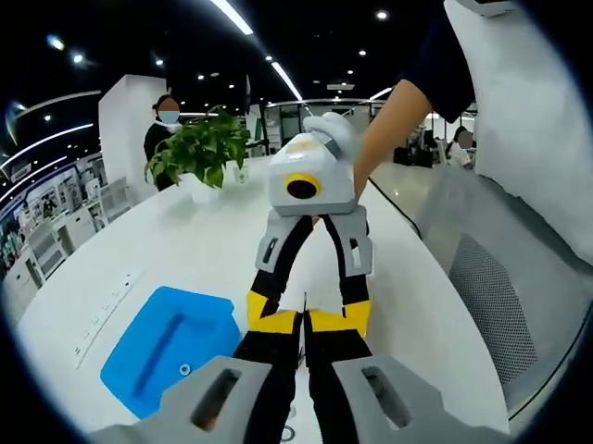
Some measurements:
**Question:** Of the two, the point at [283, 166] and the point at [201, 171], which one is farther back?
**Answer:** point at [201, 171]

**Question:** Has the point at [162, 333] got more than 8 cm of space between it and the camera?
**Answer:** Yep.

**Question:** hey which is further back, the point at [161, 87] or the point at [392, 239]
**Answer:** point at [161, 87]

**Question:** Which is further into the scene, the point at [179, 258] or the point at [457, 252]?
**Answer:** point at [179, 258]

**Question:** Let me check the distance from the point at [162, 333] to the point at [392, 239]. (Unit: centimeters) Leave out the unit.
**Answer:** 42.1

